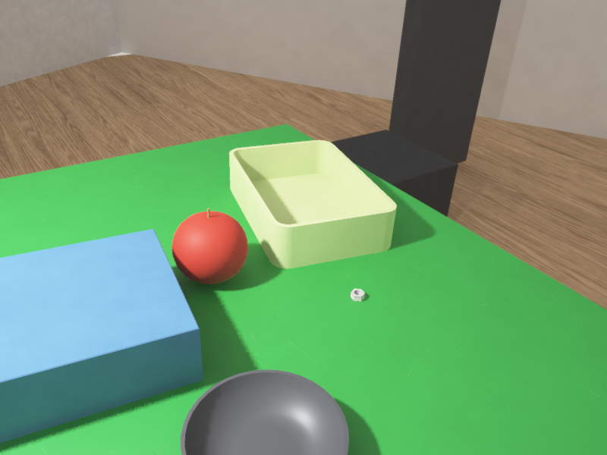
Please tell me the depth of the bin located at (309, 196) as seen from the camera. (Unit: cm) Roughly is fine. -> 76cm.
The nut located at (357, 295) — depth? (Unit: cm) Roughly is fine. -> 56cm.
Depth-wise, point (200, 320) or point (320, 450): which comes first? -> Point (320, 450).
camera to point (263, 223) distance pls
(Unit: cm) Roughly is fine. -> 62cm.
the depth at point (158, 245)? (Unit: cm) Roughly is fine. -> 53cm.
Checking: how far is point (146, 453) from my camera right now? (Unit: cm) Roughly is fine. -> 40cm.
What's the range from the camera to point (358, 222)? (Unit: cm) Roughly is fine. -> 61cm.
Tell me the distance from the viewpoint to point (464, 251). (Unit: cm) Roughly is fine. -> 66cm.
